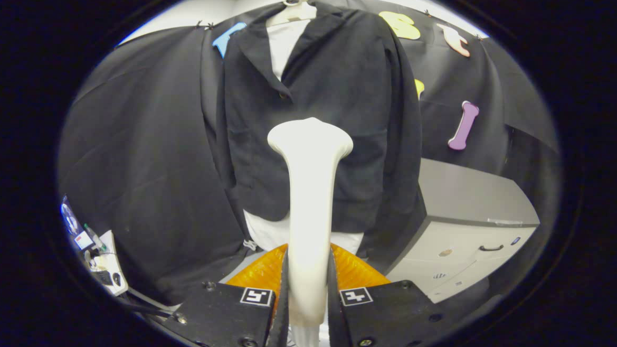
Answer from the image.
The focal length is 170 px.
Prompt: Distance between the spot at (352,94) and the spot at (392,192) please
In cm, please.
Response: 21.9 cm

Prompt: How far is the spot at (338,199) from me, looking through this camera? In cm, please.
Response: The camera is 31.2 cm from the spot at (338,199).

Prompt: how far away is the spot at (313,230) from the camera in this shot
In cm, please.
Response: I'd say 11.7 cm.

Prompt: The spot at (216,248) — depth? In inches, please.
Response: Somewhere near 42.0 in.

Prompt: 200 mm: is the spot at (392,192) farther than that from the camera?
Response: Yes

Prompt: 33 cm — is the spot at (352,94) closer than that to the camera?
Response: Yes

